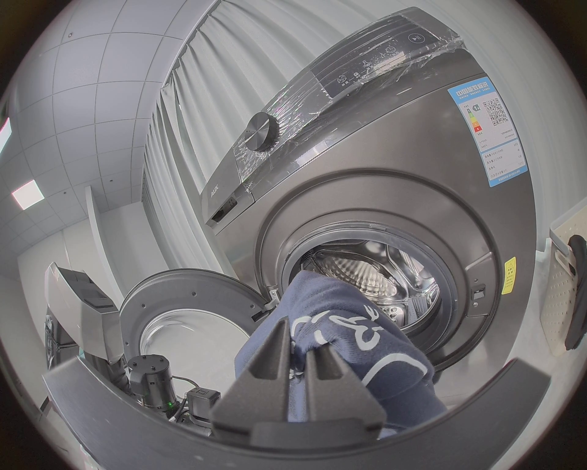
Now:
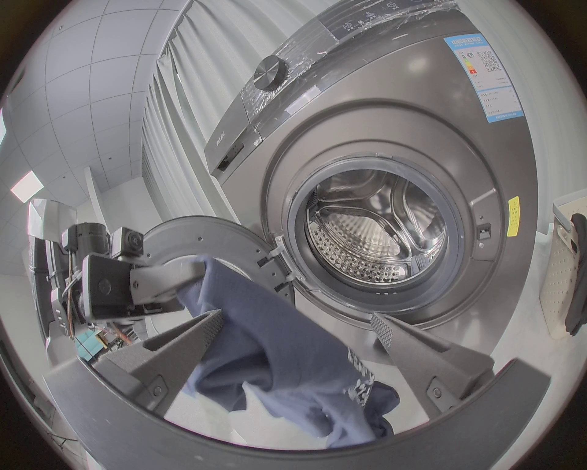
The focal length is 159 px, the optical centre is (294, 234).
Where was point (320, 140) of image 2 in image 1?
[312, 206]
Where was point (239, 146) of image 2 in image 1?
[232, 202]
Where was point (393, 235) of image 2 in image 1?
[389, 277]
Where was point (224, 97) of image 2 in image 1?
[223, 136]
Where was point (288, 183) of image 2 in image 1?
[281, 243]
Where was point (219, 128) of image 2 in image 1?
[214, 179]
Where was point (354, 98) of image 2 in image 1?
[347, 166]
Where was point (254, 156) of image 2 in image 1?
[247, 215]
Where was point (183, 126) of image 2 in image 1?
[183, 159]
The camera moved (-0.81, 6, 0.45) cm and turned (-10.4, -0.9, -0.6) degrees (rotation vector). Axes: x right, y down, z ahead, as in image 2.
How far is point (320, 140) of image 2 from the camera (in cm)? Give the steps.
In image 1: (312, 206)
Lens distortion: too large to triangulate
Depth by eye ≈ 22.0 cm
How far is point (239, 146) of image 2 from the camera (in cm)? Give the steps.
In image 1: (232, 202)
Lens distortion: too large to triangulate
Depth by eye ≈ 30.0 cm
